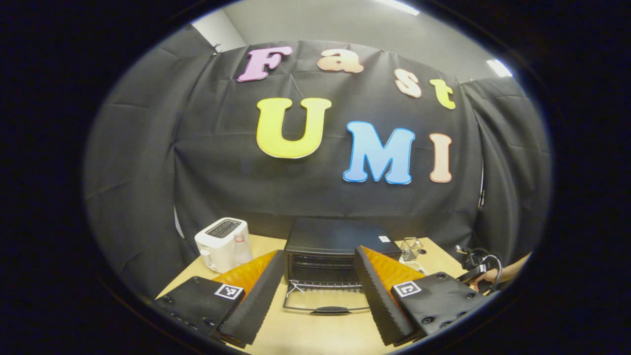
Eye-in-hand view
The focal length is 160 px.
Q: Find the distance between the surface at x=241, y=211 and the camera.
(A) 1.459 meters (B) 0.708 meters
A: B
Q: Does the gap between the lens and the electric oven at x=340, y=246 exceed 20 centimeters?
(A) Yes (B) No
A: A
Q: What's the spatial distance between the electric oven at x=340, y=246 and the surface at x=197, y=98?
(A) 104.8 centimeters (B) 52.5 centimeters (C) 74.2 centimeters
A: A
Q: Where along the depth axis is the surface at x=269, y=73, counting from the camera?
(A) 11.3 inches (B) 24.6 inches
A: B
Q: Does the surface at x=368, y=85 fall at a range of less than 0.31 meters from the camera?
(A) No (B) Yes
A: A
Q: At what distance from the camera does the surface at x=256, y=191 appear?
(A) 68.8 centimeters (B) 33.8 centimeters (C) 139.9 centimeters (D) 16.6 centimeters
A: A
